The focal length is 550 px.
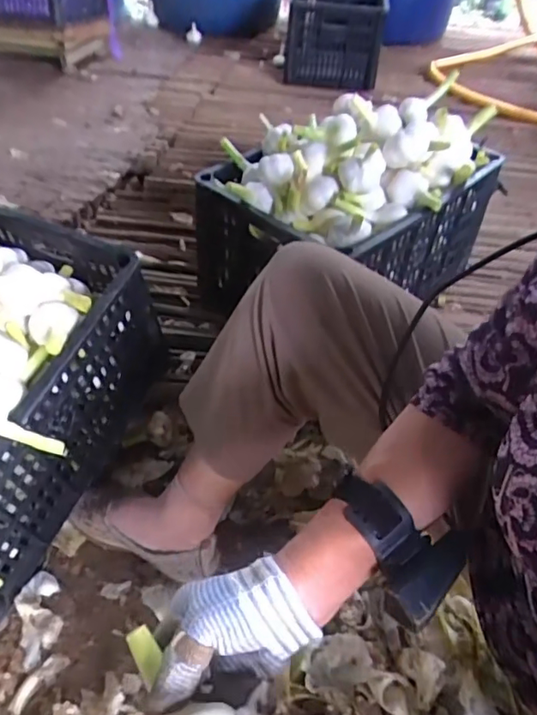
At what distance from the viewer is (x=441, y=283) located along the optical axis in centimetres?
105.0

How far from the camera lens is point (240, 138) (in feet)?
5.520

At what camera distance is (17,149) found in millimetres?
1397

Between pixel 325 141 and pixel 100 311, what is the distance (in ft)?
1.380

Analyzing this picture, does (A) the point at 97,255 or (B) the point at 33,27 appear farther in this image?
(B) the point at 33,27

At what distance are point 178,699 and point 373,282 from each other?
1.252ft

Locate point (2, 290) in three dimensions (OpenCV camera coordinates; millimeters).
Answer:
(-308, -78, 641)

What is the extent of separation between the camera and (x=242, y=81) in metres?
2.004

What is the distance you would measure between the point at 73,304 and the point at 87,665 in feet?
1.390

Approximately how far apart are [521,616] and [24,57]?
2.347 metres

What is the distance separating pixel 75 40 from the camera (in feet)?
6.625

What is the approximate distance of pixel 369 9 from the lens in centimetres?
168.7

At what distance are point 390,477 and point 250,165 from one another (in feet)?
2.026

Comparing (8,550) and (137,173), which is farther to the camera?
(137,173)

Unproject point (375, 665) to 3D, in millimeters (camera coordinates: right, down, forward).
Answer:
(112, 323, 580)

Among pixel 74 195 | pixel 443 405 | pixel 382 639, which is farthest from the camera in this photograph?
pixel 74 195

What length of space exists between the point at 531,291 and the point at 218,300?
70.9 centimetres

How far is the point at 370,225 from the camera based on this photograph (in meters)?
0.767

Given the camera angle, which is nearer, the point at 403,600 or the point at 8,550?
the point at 403,600

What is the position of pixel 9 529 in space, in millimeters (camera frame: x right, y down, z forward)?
(-304, 202, 650)

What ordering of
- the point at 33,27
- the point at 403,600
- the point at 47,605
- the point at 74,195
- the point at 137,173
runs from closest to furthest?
the point at 403,600
the point at 47,605
the point at 74,195
the point at 137,173
the point at 33,27

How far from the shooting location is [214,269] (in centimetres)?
95.3

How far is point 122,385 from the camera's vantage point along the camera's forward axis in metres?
0.784
